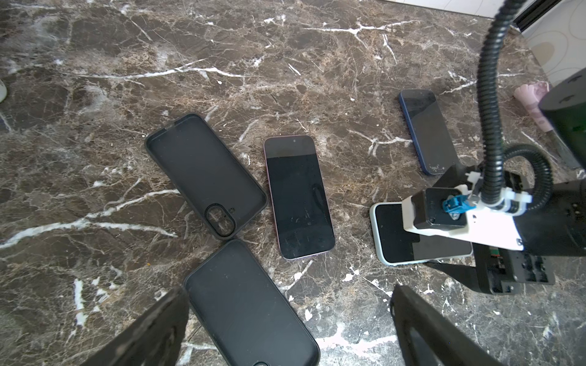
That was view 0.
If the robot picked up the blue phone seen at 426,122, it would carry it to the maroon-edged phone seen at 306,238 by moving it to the left in the frame.
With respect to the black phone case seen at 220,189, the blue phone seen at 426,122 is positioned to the right in the frame.
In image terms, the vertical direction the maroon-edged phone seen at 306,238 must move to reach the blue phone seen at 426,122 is up.
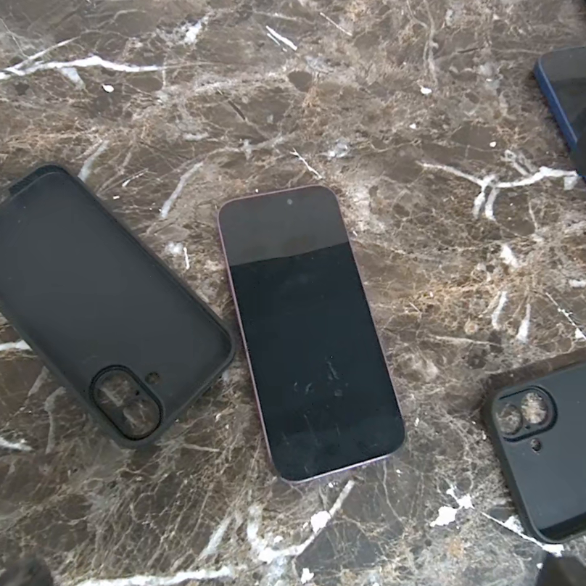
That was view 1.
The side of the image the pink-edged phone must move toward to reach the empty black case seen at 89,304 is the left.
